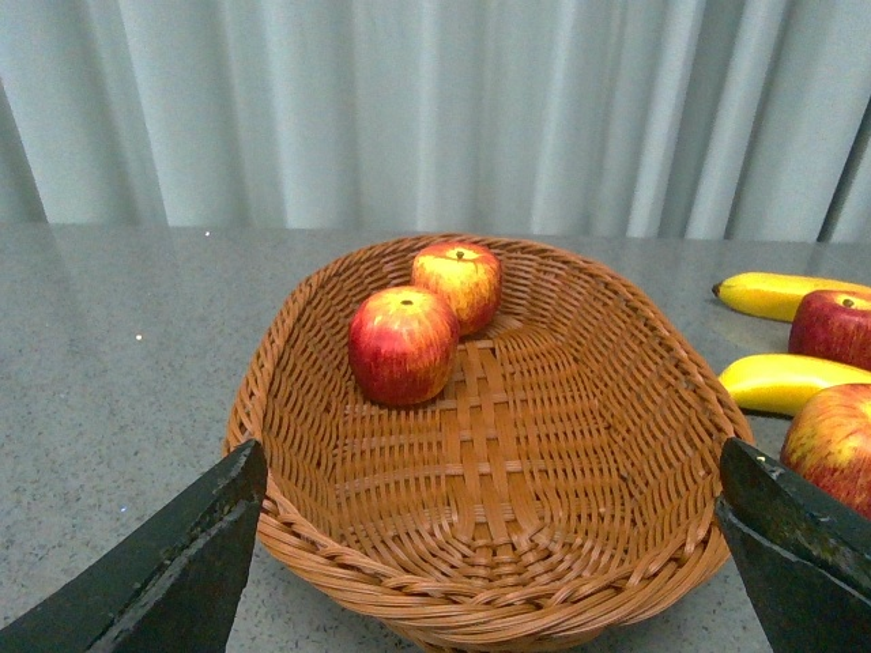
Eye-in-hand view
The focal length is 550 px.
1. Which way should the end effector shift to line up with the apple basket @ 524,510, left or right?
Right.
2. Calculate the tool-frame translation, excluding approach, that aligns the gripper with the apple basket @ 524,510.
3.6 centimetres to the right; 14.1 centimetres down.
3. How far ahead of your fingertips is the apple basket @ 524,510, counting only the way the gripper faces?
Roughly 11.2 centimetres.
